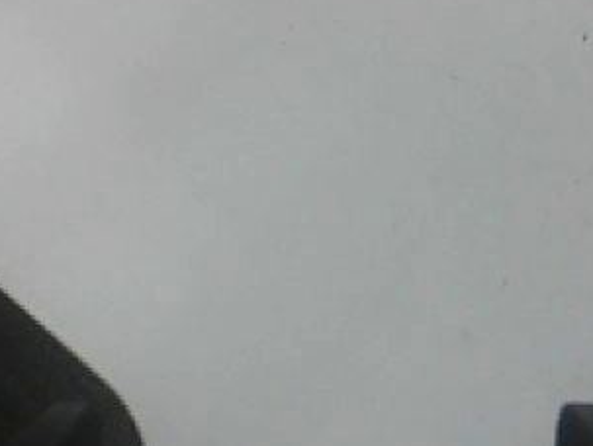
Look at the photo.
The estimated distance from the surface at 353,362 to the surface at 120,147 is 0.112 m.
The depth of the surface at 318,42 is 0.365 m.
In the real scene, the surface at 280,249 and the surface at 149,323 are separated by 0.051 m, point to point.
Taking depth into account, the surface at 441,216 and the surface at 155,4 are 0.132 m apart.
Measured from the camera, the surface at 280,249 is 0.341 m away.
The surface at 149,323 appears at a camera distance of 0.332 m.
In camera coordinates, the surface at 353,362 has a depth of 0.331 m.
